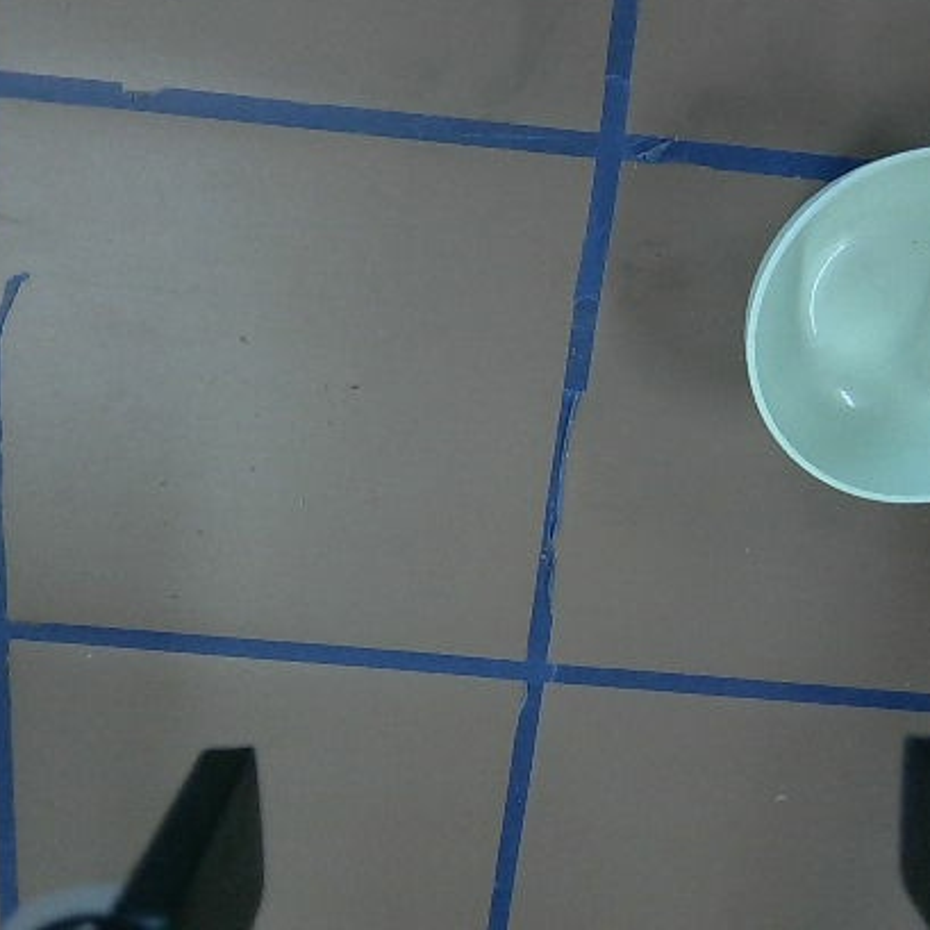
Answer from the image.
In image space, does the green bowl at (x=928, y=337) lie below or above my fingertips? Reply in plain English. In the picture, the green bowl at (x=928, y=337) is above the fingertips.
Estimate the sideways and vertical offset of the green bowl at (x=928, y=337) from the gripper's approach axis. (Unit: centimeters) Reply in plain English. To line the gripper up with the green bowl at (x=928, y=337) in its own frame, it should move 16.7 centimetres to the right and 4.6 centimetres up.
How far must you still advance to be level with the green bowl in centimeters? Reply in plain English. The axial distance from the jaws to the green bowl is 28.6 centimetres.
